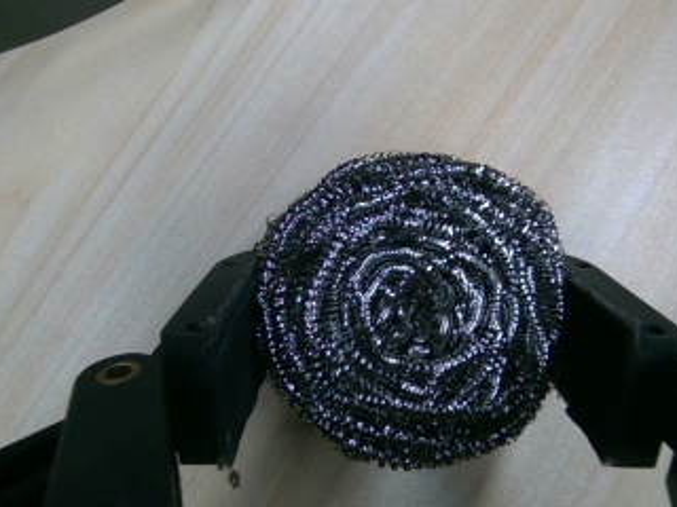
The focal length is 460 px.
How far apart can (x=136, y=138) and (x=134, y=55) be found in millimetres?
24

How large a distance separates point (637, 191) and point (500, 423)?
0.079 meters

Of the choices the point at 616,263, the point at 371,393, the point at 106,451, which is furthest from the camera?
the point at 616,263

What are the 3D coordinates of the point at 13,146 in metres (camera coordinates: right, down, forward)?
(-0.084, -0.028, 0.123)

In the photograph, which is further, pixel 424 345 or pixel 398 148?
pixel 398 148

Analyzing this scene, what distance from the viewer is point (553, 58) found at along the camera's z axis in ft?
0.401

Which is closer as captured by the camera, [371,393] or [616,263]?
[371,393]

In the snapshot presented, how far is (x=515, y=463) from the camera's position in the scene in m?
0.107

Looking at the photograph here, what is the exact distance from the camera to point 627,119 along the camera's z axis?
11.9cm

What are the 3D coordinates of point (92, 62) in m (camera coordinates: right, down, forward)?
(-0.066, -0.051, 0.126)

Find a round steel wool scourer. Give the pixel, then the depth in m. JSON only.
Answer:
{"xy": [409, 307], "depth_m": 0.078}

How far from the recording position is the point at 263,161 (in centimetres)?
12.0

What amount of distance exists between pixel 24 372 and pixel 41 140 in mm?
59

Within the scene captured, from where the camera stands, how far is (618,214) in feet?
0.377

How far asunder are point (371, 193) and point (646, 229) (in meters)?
0.081

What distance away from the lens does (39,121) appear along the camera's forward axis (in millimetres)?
123

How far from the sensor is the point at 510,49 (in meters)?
0.123

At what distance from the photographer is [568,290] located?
0.276ft
